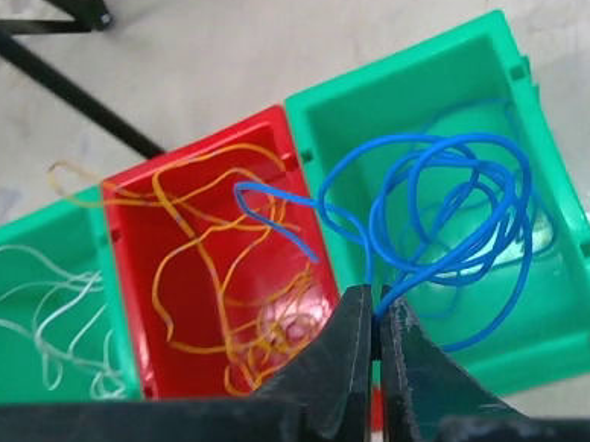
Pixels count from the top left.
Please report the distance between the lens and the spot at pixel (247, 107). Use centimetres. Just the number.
42.2

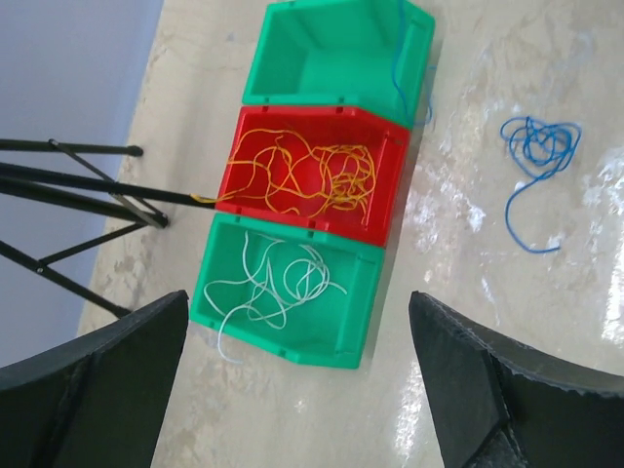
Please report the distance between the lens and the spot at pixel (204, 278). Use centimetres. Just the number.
40.3

